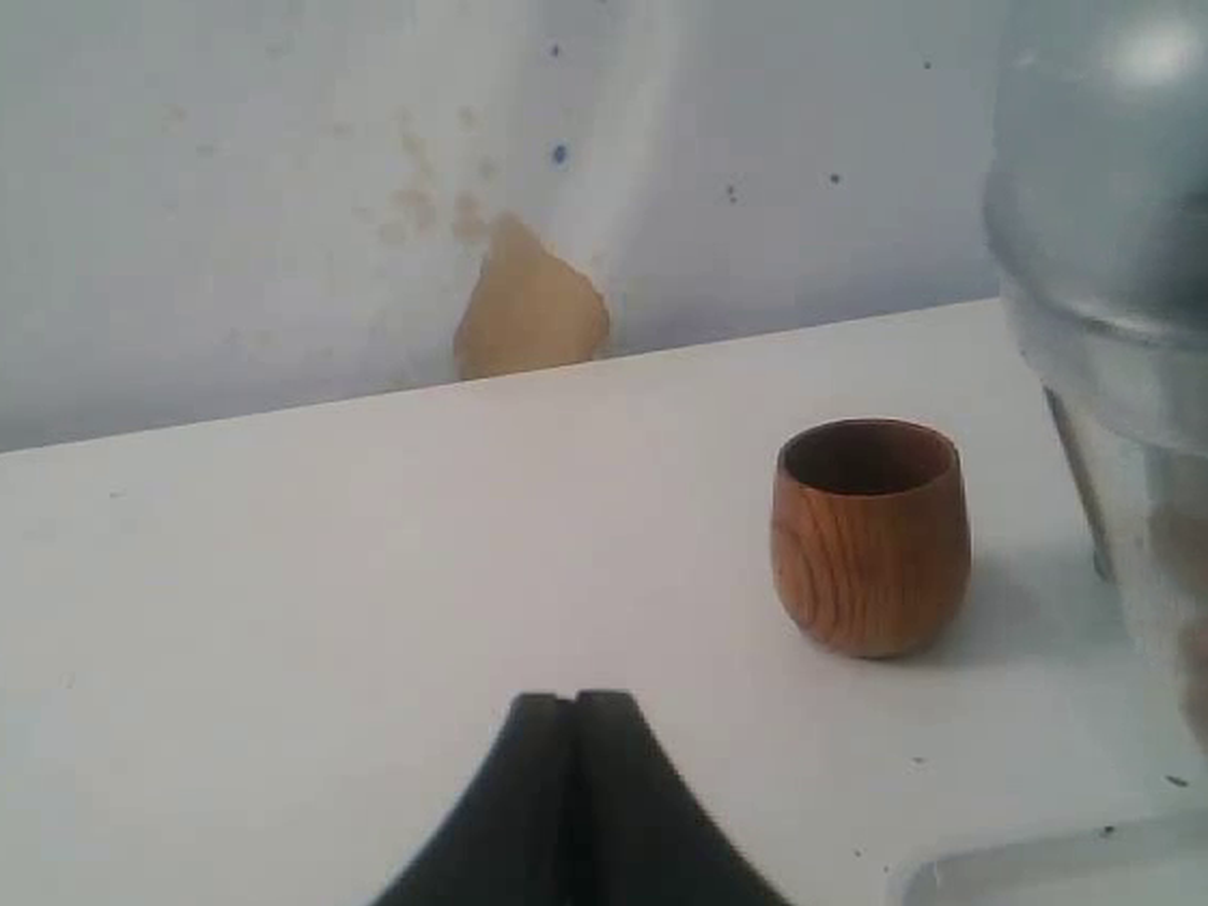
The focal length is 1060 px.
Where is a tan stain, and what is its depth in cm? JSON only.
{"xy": [530, 302], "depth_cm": 74.7}
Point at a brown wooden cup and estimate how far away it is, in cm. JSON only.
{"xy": [871, 541], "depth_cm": 37.8}
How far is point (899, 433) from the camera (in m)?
0.415
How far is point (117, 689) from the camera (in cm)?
47.0
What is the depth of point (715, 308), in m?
0.758
